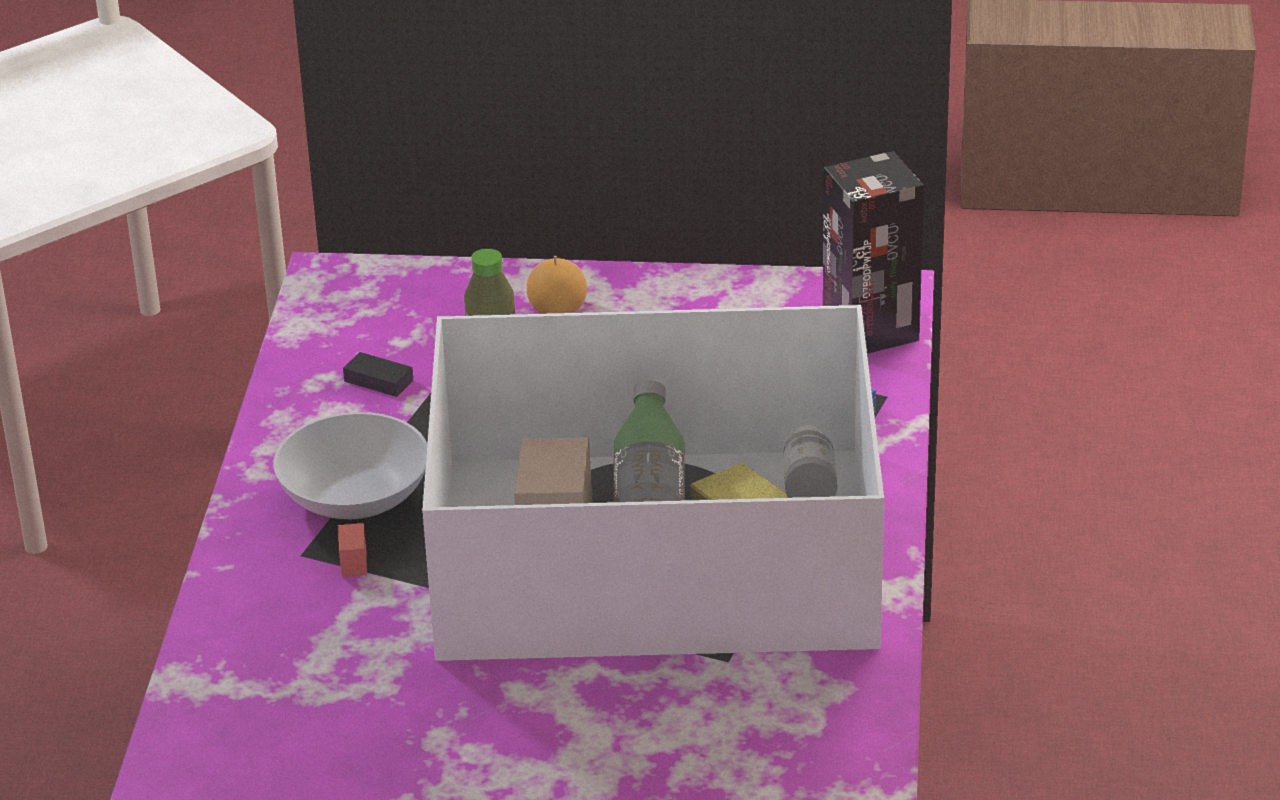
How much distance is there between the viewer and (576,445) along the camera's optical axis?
292.9 centimetres

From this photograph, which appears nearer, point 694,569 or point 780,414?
point 694,569

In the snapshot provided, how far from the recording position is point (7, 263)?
14.893ft

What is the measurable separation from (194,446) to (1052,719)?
1.209m

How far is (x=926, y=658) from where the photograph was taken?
3779 mm

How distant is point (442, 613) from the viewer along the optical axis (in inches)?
110.81

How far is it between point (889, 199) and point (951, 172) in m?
1.573

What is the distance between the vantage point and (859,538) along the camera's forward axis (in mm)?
2770

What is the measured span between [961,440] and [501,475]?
120.3 cm

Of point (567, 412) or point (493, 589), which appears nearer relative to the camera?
point (493, 589)

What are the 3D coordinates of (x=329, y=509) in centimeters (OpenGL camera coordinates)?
(-29.1, -10.3, -297.2)

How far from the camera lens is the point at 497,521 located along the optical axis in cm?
275.5

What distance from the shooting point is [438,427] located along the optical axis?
9.553ft

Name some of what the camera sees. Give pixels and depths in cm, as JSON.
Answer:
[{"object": "block", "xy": [352, 550], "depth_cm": 293.0}]

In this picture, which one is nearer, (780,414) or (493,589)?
(493,589)

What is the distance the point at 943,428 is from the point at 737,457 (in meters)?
1.119

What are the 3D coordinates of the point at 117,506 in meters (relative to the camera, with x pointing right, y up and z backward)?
(-0.670, -0.137, -4.064)

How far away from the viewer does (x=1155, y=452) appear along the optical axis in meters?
4.100
